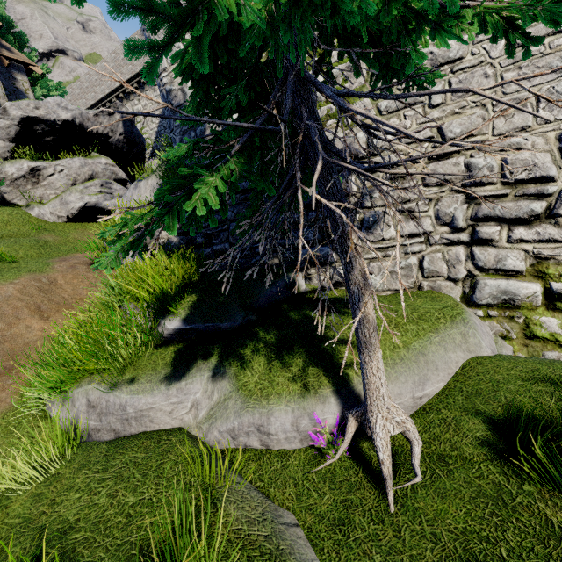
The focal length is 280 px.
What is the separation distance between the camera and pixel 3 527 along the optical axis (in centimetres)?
291

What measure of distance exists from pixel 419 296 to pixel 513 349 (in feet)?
5.47

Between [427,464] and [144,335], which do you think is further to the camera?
[144,335]

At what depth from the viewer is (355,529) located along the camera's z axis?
2.50 meters

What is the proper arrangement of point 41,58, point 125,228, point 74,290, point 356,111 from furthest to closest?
point 41,58
point 74,290
point 125,228
point 356,111

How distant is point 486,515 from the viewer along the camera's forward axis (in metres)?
2.34

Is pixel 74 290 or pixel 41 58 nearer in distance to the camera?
pixel 74 290

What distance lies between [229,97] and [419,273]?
418 centimetres

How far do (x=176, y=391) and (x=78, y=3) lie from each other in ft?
12.9

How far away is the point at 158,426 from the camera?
3.90m

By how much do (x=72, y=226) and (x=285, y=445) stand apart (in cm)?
1284

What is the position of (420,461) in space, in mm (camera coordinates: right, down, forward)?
(1494, 1937, 3016)

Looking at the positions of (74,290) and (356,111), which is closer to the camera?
(356,111)

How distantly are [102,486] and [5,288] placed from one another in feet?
20.4

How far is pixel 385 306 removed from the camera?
4.60 metres

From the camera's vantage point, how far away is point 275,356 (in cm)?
409

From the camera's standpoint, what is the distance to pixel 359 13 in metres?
2.19

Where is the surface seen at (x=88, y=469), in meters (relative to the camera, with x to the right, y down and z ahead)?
(-2.22, 2.17, 3.24)

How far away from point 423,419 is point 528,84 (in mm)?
5307

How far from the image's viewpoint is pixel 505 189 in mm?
4422

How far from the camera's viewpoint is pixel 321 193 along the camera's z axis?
2.66 metres

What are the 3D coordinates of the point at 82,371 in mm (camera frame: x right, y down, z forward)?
(-3226, 1481, 4578)

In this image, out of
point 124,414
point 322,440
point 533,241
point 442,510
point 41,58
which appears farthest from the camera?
point 41,58
